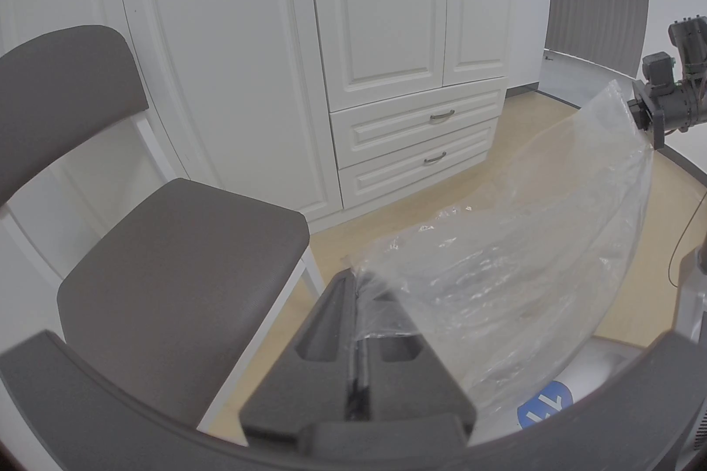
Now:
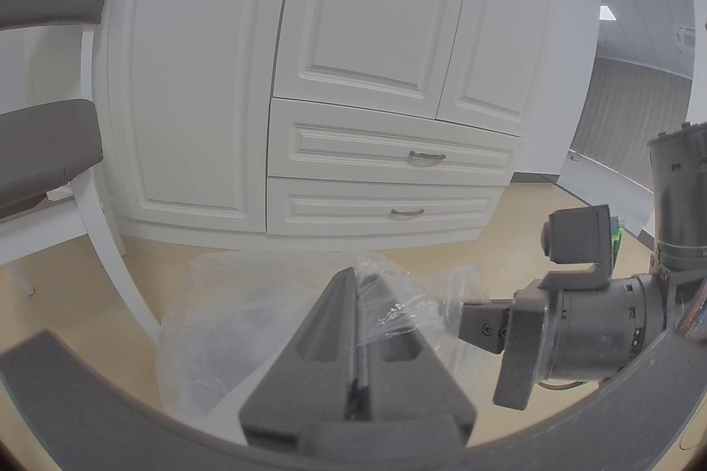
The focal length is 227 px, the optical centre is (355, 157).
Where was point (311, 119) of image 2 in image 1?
[360, 119]
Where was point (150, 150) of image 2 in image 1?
[238, 189]
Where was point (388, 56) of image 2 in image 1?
[403, 53]
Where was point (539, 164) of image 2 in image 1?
[519, 78]
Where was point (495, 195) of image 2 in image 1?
[493, 124]
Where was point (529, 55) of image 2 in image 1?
[501, 12]
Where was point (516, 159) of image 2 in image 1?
[503, 91]
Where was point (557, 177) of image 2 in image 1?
[537, 85]
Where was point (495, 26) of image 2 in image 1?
out of view
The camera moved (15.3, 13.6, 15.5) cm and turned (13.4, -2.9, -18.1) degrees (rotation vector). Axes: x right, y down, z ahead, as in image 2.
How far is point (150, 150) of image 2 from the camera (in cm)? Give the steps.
In image 1: (238, 189)
Lens distortion: too large to triangulate
Depth: about 41.9 cm
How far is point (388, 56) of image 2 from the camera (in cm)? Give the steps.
In image 1: (403, 53)
Lens distortion: too large to triangulate
Depth: about 47.5 cm
